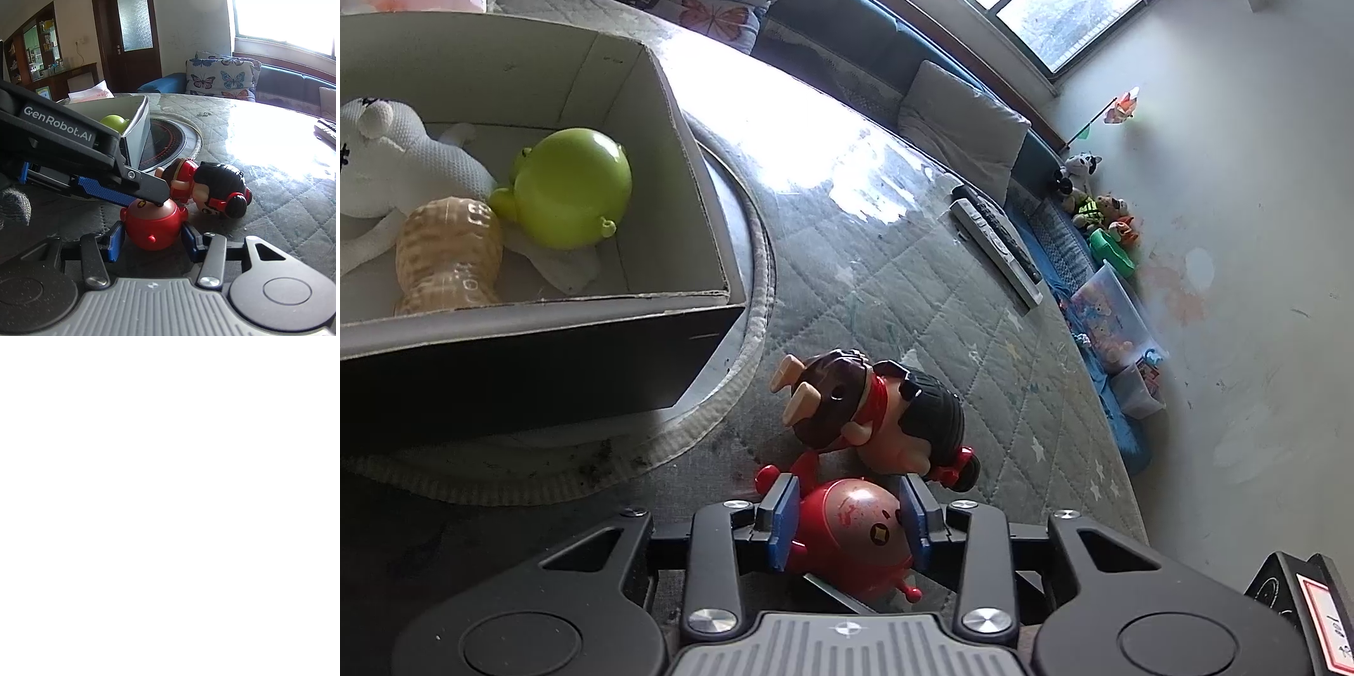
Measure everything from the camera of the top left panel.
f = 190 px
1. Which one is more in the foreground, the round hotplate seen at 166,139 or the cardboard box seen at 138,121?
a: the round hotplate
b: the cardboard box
b
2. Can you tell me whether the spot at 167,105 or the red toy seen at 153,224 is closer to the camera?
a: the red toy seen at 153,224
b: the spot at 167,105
a
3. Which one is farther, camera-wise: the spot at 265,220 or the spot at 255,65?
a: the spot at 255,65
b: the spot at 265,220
a
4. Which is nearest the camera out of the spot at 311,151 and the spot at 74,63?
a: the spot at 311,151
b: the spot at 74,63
a
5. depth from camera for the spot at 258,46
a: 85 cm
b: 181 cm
b
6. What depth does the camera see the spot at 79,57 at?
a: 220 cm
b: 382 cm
a
